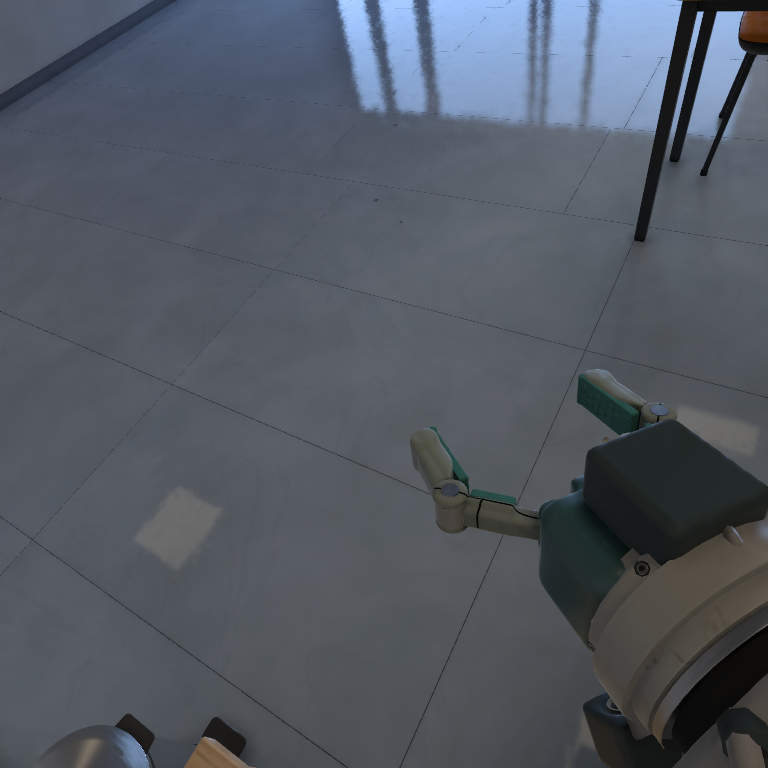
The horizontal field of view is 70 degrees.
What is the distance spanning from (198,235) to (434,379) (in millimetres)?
1369

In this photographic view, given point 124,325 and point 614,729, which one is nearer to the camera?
point 614,729

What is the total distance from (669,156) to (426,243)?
39.35 inches

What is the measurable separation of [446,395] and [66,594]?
1166mm

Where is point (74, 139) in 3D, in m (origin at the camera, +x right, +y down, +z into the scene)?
(-1.867, -1.475, 3.288)

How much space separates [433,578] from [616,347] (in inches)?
33.73

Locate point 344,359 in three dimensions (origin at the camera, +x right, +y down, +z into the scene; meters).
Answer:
(-0.129, -0.080, 1.773)

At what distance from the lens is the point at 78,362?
201.8 centimetres

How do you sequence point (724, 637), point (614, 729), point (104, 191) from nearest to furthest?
point (724, 637) → point (614, 729) → point (104, 191)

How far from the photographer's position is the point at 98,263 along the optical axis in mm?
2402

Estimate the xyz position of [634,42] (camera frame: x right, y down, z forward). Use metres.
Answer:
(1.240, -1.690, 2.697)

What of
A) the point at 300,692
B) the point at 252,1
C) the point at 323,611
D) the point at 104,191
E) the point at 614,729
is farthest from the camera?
the point at 252,1

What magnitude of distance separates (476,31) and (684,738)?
3.70m

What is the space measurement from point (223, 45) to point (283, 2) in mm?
711

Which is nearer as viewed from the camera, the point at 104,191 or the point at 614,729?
the point at 614,729

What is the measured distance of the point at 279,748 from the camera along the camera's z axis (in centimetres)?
113.8

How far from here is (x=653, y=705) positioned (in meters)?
0.13

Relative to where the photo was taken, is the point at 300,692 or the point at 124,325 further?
the point at 124,325

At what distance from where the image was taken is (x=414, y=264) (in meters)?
1.99

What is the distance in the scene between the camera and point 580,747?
1.04 metres

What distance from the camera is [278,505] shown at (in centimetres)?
149.1

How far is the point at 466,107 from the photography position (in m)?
2.62

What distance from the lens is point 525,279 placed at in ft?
6.03
